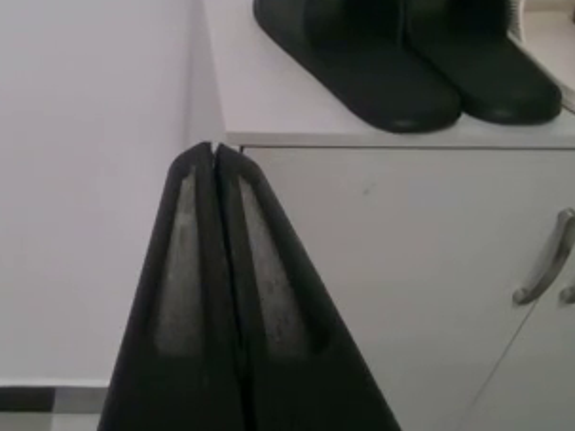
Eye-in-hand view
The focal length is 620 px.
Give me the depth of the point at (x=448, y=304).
~40.8 cm
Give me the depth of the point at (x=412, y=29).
~37.2 cm
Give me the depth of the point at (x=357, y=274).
~37.0 cm
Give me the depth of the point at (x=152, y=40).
~48.7 cm
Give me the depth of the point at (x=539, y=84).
~34.4 cm
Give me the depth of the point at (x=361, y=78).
~32.3 cm
